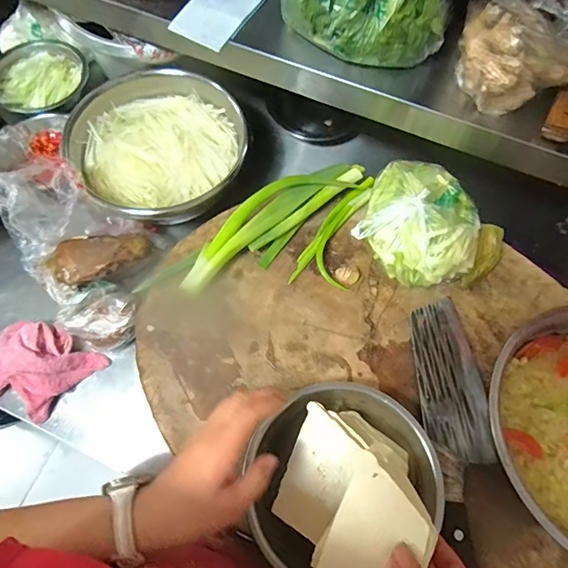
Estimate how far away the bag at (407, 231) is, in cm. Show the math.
Edges: (351, 229), (479, 229)
Physical size ≈ 15.8 cm
Size in pixels = 479 − 351 = 128 px
Focal length ≈ 430 px
Depth = focal length × physical size ÷ size in pixels = 430 × 15.8 ÷ 128 = 53.1 cm
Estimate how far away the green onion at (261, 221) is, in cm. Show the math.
Edges: (180, 285), (361, 166)
Physical size ≈ 27.7 cm
Size in pixels = √((361 − 180)² + (285 − 166)²) = 217 px
Depth = focal length × physical size ÷ size in pixels = 430 × 27.7 ÷ 217 = 54.9 cm
